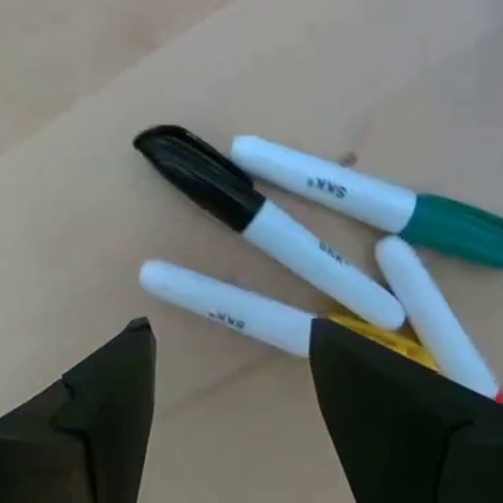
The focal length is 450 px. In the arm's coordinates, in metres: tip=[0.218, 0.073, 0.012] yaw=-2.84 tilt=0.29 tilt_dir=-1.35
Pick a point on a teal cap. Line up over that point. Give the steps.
Teal cap: pixel (452, 228)
Spot straight below the gripper: (220, 318)
Error right in the image ≈ 0.067 m
Error up in the image ≈ 0.025 m
Image right, in the arm's axes = (cos(yaw), sin(yaw)) = (cos(-2.84), sin(-2.84)) = (-0.955, -0.297)
Image up, in the arm's axes = (-sin(yaw), cos(yaw)) = (0.297, -0.955)
Move = error right × image right + error up × image up = 0.067 × (-0.955, -0.297) + 0.025 × (0.297, -0.955) = (-0.057, -0.044) m
New position = tip + move = (0.218, 0.073) + (-0.057, -0.044) = (0.161, 0.029) m
Length of the move = √((-0.057)² + (-0.044)²) = 0.072 m
Lined up before moving (within 0.02 m)? 0.072 ≥ 0.02, so no
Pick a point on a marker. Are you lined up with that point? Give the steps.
Marker: pixel (203, 173)
Spot straight below the gripper: (220, 318)
Error right in the image ≈ -0.005 m
Error up in the image ≈ 0.040 m
Image right, in the arm's axes = (cos(yaw), sin(yaw)) = (cos(-2.84), sin(-2.84)) = (-0.955, -0.297)
Image up, in the arm's axes = (-sin(yaw), cos(yaw)) = (0.297, -0.955)
Move = error right × image right + error up × image up = -0.005 × (-0.955, -0.297) + 0.040 × (0.297, -0.955) = (0.017, -0.037) m
New position = tip + move = (0.218, 0.073) + (0.017, -0.037) = (0.235, 0.036) m
Length of the move = √(0.017² + (-0.037)²) = 0.041 m
Lined up (within 0.02 m)? 0.041 ≥ 0.02, so no
